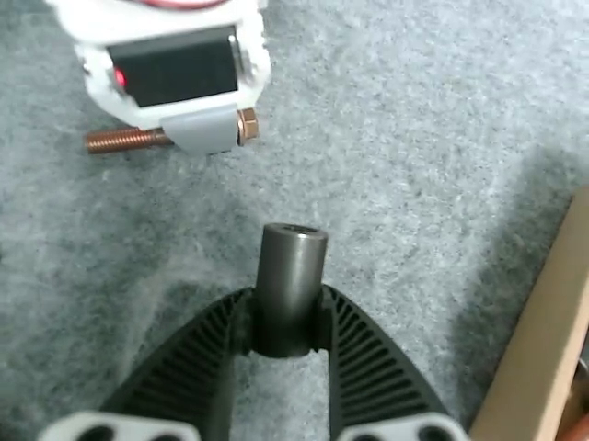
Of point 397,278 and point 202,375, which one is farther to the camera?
point 397,278

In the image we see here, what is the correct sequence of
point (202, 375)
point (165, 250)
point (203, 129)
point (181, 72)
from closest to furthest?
point (202, 375), point (181, 72), point (203, 129), point (165, 250)

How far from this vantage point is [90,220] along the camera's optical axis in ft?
0.557

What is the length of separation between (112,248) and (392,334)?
119 mm

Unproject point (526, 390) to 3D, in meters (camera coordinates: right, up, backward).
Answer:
(0.075, -0.058, -0.142)

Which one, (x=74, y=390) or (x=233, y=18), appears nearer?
(x=233, y=18)

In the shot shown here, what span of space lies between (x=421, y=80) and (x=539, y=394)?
0.188m

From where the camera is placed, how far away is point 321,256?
0.405 ft

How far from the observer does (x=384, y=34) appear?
27.1 centimetres

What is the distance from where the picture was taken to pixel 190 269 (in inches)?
6.62

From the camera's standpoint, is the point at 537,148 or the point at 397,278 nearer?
the point at 397,278

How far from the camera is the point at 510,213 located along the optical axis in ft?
0.716

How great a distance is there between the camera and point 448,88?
0.258 meters

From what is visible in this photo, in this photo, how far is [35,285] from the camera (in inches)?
6.07

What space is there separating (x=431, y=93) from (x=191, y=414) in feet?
0.754

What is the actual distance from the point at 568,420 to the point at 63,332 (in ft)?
0.636

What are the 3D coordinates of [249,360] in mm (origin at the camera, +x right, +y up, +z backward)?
(-21, -53, -157)

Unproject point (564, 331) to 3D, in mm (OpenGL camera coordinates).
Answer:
(91, -39, -147)

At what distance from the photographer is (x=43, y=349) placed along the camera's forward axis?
0.145 metres

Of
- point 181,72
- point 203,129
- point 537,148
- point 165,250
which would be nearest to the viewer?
point 181,72

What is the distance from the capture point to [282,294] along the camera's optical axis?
11.8 centimetres

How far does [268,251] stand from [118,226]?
83 mm

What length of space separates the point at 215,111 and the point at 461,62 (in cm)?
20.5
